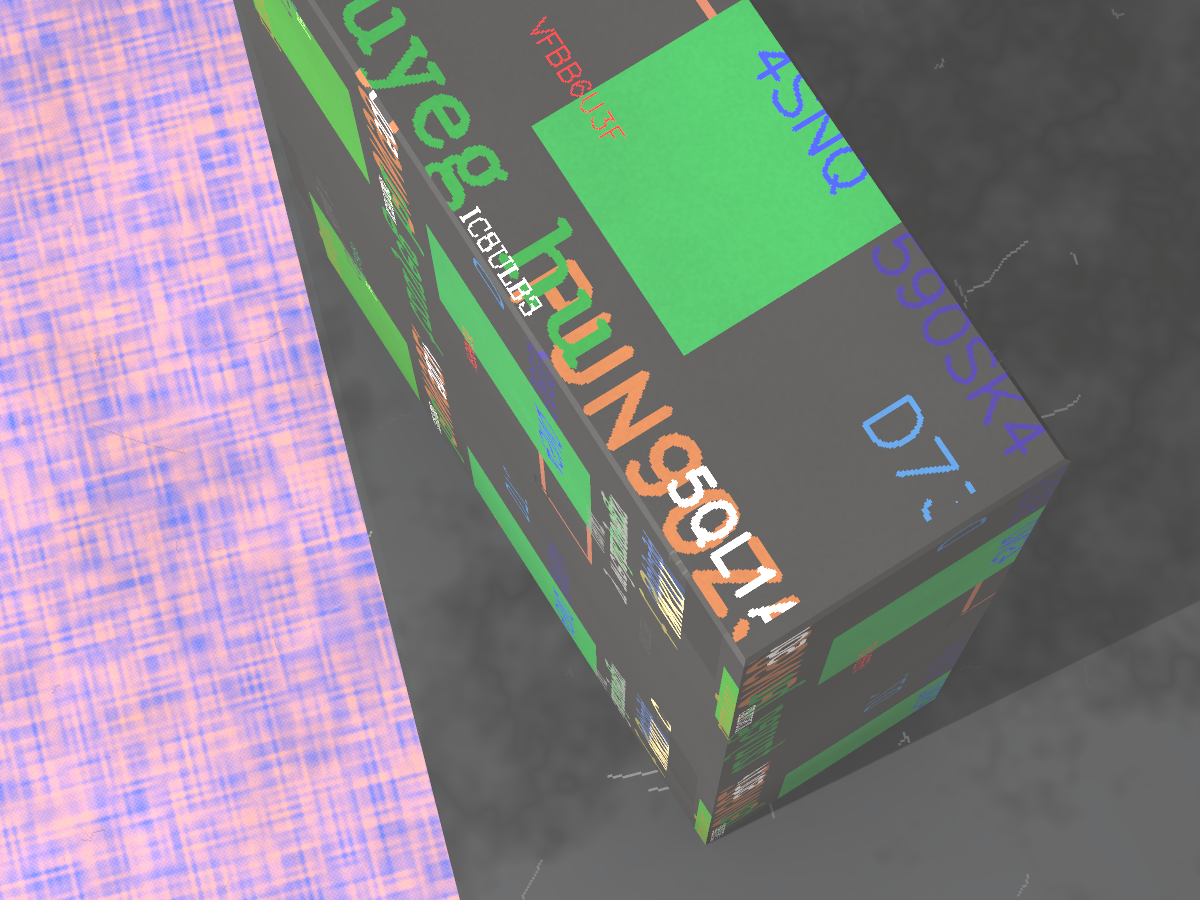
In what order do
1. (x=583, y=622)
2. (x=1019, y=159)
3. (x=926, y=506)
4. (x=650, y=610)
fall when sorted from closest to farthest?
(x=926, y=506), (x=650, y=610), (x=583, y=622), (x=1019, y=159)

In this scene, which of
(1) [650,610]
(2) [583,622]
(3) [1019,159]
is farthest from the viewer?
(3) [1019,159]

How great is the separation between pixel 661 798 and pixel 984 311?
0.126 meters

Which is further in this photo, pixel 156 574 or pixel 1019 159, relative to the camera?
pixel 156 574

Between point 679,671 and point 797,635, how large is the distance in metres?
0.074

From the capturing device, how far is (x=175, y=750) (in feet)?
4.278

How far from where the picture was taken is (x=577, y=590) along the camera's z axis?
2.032 ft

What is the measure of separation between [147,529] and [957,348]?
88.0cm

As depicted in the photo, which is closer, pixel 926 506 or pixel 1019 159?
pixel 926 506

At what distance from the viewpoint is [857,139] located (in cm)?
71.0

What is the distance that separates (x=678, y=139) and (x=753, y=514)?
5.8 centimetres

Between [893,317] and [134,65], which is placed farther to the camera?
[134,65]

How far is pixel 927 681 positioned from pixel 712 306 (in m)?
0.178

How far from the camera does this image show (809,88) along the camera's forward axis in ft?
1.603

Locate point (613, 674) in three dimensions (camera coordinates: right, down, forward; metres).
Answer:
(0.003, 0.045, 0.647)

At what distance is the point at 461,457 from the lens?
26.85 inches

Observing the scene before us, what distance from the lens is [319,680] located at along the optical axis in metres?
1.310

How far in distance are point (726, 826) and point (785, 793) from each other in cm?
1.7

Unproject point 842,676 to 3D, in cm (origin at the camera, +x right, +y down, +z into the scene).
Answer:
(4.1, 3.8, 54.9)

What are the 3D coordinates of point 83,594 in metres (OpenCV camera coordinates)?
(-0.209, 0.059, 1.319)

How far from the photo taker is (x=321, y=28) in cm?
49.7

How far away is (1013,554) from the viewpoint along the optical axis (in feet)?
1.758

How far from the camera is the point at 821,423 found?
0.476m
